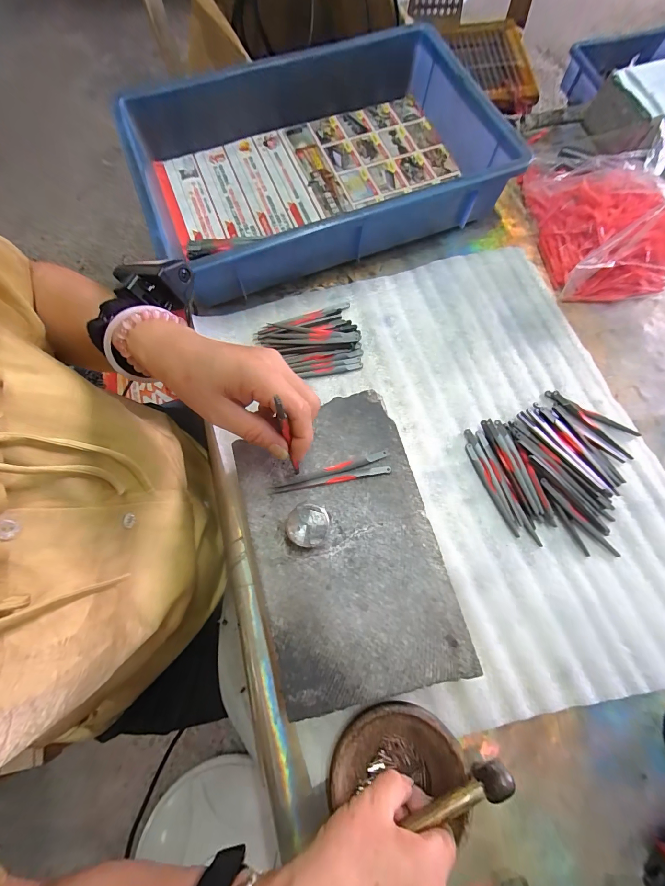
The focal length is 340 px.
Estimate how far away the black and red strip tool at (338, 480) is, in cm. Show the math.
Edge pixels: (271, 491), (391, 469)
Real span across the line of sight ≈ 10.8 cm
Apparent span = sqrt((391 - 271)^2 + (491 - 469)^2) = 122 px
Distance = focal length * real span / apparent span = 340 * 10.8 / 122 = 30.1 cm
